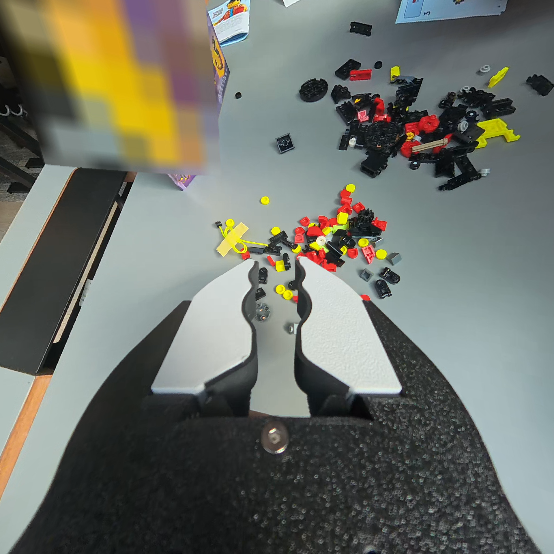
Between the black panel at pixel (x=60, y=254) and the instruction sheet at pixel (x=449, y=9), how far is it?
About 52.2 cm, straight-line.
Between the grey table at pixel (x=464, y=299) and the spot at (x=162, y=272), how far is it?
About 25.8 cm, straight-line.
Between the spot at (x=91, y=292) and the spot at (x=181, y=216), how far is it?
About 12.3 cm, straight-line.
Between the spot at (x=419, y=225) and the spot at (x=409, y=123), how far is it?
About 10.9 cm, straight-line.
Between the spot at (x=275, y=13) and the spot at (x=394, y=372), how far is it?
About 49.5 cm, straight-line.
how far away is the grey table at pixel (x=464, y=299) from the camera in this shot
It's 16.5 cm away.
I want to know how far the spot at (x=275, y=13) is from the camera.
Depth: 33.9 cm.
